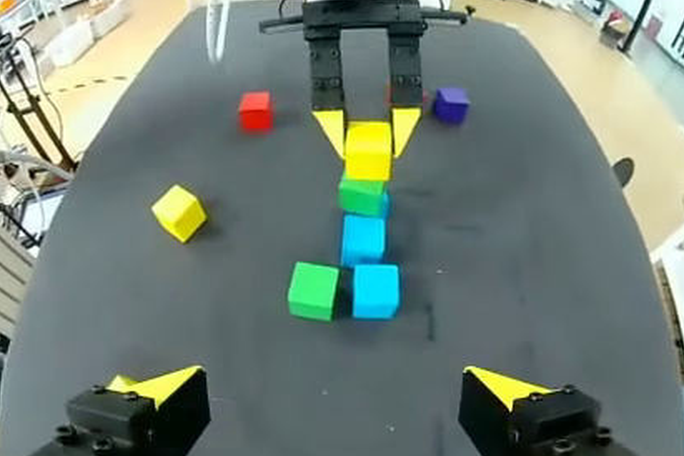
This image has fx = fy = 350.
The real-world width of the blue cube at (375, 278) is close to 3.1cm.
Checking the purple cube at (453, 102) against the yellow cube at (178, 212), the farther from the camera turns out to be the purple cube.
